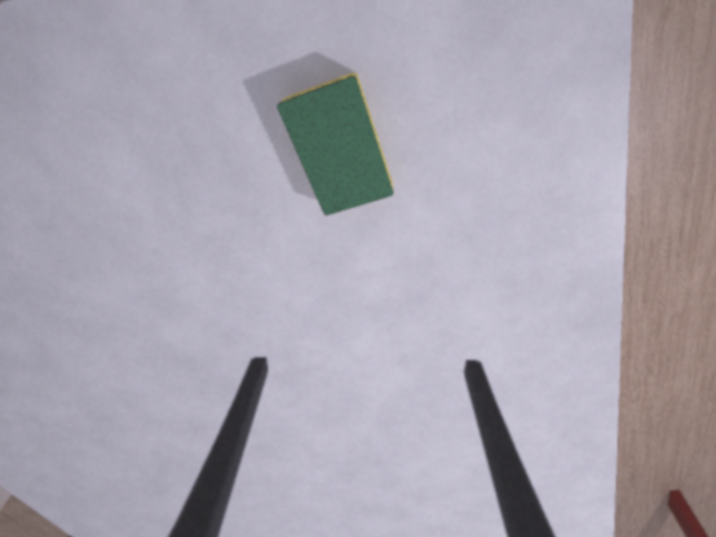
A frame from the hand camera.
estimated 3D distance, the spot at pixel (291,28) to the sponge near (338,143) (millimeters): 94
farther of the spot at pixel (254,271) and the spot at pixel (291,28): spot at pixel (254,271)
the sponge near (338,143) camera distance (millimeters): 339
sensor-to-spot at pixel (660,86) distance (millimeters): 1077
less depth (the spot at pixel (588,382) vs the spot at pixel (40,204)): spot at pixel (40,204)
camera-to-spot at pixel (187,21) distance (millimeters): 319
